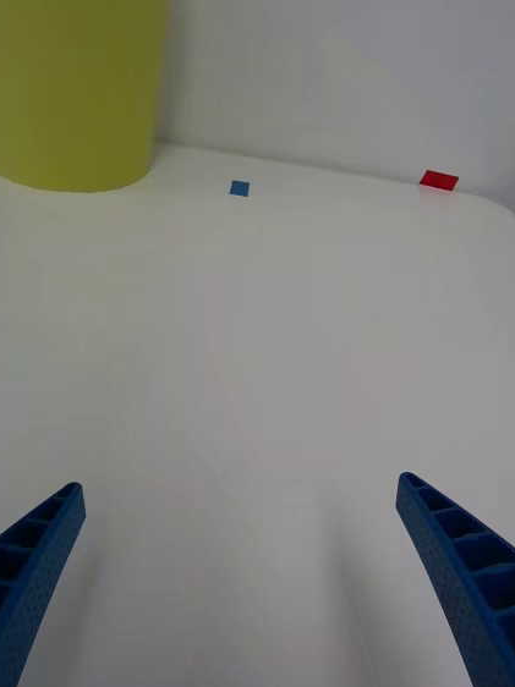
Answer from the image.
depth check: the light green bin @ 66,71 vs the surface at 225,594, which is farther The light green bin @ 66,71 is the farther one.
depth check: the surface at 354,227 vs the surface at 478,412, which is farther The surface at 354,227 is the farther one.
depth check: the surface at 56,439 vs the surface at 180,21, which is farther The surface at 180,21 is the farther one.
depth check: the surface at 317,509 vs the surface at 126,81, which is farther The surface at 126,81 is the farther one.
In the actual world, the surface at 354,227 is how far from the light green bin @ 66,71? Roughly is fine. About 28 centimetres.
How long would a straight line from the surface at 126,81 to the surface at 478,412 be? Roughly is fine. Somewhere around 37 centimetres.
